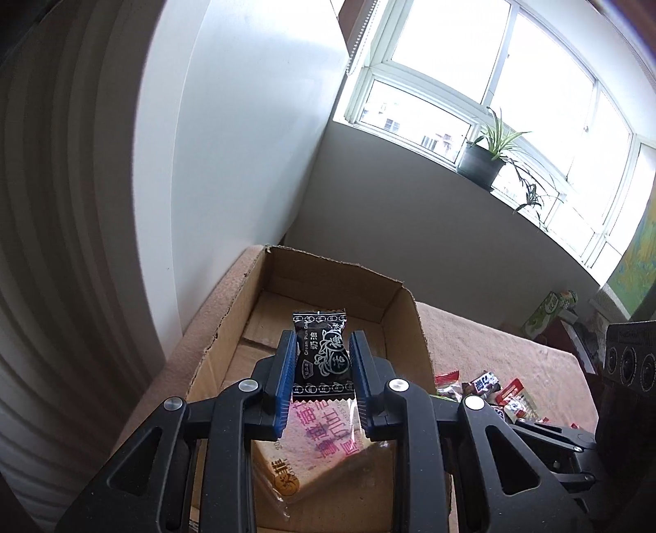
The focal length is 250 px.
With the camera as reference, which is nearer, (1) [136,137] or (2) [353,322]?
(1) [136,137]

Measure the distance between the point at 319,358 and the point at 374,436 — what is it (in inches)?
1.98

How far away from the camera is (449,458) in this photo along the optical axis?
0.186ft

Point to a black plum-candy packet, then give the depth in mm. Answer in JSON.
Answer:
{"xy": [322, 356], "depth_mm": 112}

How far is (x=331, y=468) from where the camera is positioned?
124 mm

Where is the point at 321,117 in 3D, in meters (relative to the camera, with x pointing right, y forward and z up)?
(-0.005, 0.516, 0.365)

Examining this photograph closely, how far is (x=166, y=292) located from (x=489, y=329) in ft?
1.559

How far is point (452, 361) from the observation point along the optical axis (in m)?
0.288

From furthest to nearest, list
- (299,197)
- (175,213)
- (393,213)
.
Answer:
(393,213) → (299,197) → (175,213)

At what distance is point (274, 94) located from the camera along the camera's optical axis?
22.7cm

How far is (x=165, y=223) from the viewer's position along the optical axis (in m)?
0.134

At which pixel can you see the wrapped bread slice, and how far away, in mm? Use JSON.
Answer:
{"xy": [324, 447], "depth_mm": 132}

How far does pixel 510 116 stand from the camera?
1.015m

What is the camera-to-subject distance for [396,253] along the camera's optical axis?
31.90 inches

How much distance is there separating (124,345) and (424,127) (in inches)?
62.18

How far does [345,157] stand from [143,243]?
65.9cm

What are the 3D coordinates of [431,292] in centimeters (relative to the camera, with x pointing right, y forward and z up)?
(39.9, 87.3, -7.4)

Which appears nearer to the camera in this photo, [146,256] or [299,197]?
[146,256]

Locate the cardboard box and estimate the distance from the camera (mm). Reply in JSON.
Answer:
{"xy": [394, 312], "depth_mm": 280}

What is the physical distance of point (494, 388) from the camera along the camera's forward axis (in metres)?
0.244
